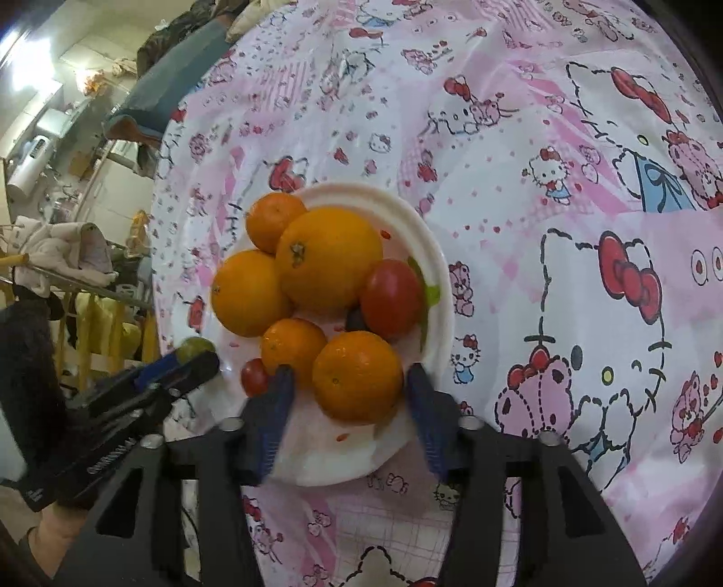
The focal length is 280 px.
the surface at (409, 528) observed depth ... 5 in
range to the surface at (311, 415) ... 7 in
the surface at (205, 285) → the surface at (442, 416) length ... 10 in
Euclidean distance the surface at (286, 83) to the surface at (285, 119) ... 3 in
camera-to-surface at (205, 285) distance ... 10 in
